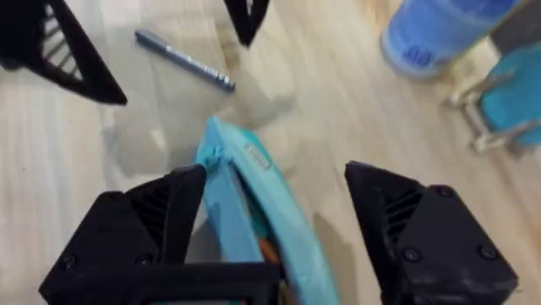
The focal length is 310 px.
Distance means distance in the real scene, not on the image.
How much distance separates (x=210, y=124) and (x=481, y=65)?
16.28 inches

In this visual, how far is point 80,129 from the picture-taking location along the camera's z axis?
34.6cm

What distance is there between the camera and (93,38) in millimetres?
386

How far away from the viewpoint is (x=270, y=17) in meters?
0.436

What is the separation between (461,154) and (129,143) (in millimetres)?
408

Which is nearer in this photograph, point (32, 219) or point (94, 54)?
point (94, 54)

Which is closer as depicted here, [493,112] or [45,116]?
[45,116]

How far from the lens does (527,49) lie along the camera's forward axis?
35.9 centimetres

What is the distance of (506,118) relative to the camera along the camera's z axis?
15.34 inches

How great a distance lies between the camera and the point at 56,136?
339 mm

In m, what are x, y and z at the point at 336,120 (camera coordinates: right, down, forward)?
(0.079, -0.035, 0.392)

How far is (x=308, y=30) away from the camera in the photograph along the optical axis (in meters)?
0.437

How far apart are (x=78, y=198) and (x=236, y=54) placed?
0.815ft

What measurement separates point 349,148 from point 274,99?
0.112 meters

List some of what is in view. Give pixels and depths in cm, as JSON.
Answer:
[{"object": "grey pen", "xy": [187, 62], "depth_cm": 39.0}]

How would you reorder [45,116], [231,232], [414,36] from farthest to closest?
[414,36], [45,116], [231,232]

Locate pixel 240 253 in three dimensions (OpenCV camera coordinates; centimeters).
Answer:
(-2.9, 9.0, 26.4)

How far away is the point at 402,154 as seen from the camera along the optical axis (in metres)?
0.388
